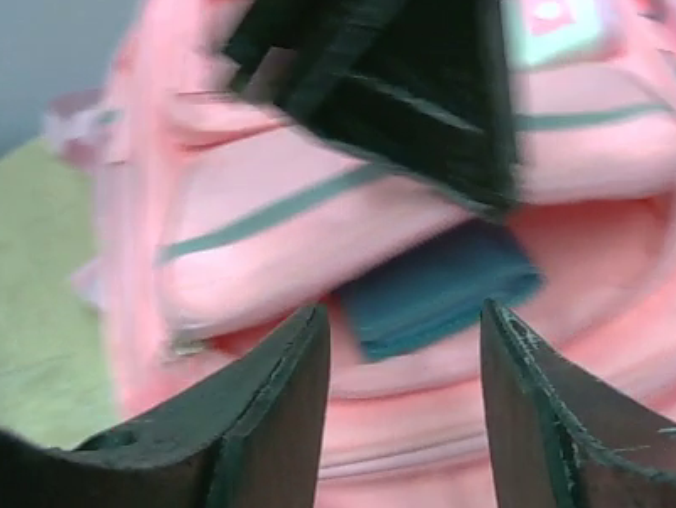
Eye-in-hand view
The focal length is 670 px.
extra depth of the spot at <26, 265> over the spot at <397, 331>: 22 centimeters
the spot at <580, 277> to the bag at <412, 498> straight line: 11 centimeters
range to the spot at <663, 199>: 26 centimeters
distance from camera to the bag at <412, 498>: 24 centimeters
